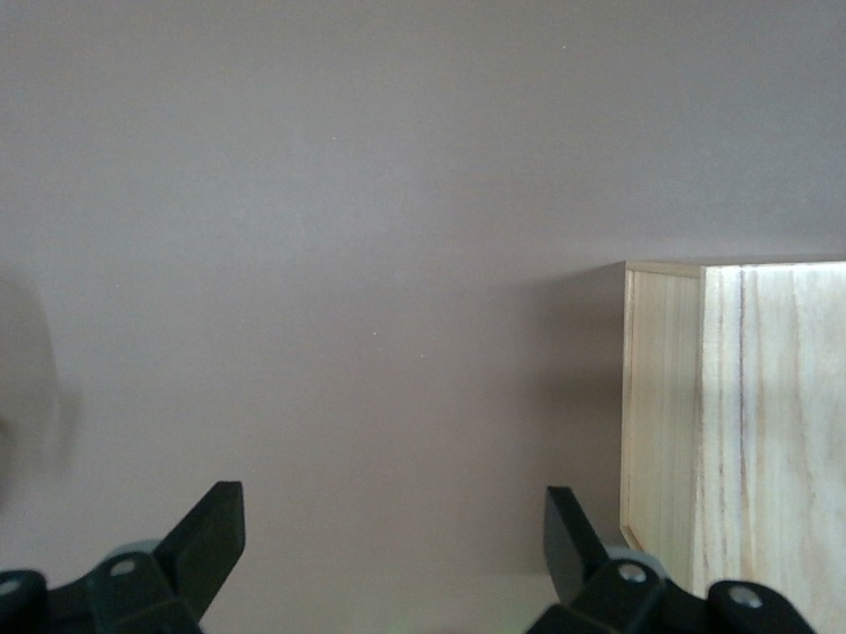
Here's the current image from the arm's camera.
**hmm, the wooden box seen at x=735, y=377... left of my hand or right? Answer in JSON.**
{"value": "right"}

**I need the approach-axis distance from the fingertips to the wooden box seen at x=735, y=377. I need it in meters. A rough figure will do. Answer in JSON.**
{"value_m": 0.25}

